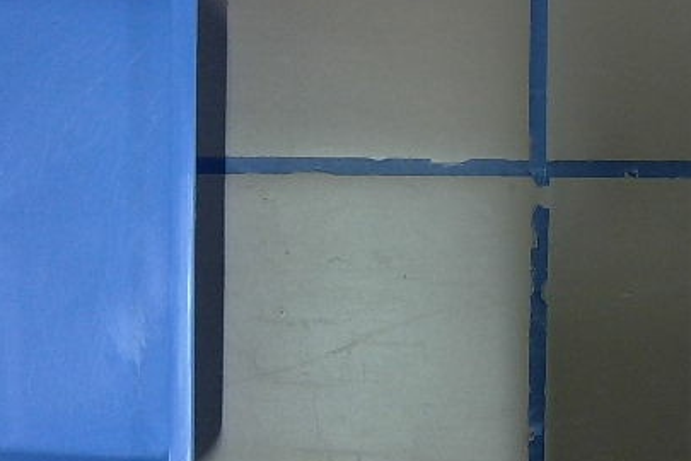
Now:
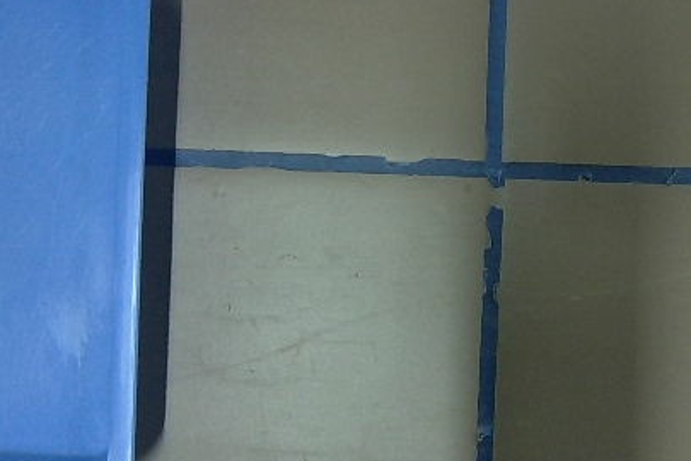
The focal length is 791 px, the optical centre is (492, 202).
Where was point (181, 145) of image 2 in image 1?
[231, 153]
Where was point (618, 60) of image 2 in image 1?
[662, 54]
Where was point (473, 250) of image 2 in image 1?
[520, 249]
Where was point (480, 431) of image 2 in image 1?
[531, 430]
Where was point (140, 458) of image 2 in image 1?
[199, 459]
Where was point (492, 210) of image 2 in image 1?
[538, 209]
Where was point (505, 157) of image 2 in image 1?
[550, 156]
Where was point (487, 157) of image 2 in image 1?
[531, 157]
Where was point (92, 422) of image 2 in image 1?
[153, 425]
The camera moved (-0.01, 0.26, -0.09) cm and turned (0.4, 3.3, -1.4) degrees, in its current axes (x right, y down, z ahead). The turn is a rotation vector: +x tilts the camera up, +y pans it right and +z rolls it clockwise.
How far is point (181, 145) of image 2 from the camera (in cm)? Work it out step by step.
In image 1: (231, 153)
Lens distortion: small
With the camera's turn undone = (231, 153) rotated by (-0.4, -3.3, 1.4) degrees = (181, 151)
Parallax in y = 151 - 145 = 6 px, too small to triangulate
Estimated depth ≈ 44.8 cm
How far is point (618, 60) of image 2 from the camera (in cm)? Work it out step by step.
In image 1: (662, 54)
Lens distortion: small
With the camera's turn undone = (662, 54) rotated by (-0.4, -3.3, 1.4) degrees = (618, 65)
Parallax in y = 65 - 60 = 5 px, too small to triangulate
Estimated depth ≈ 45.3 cm
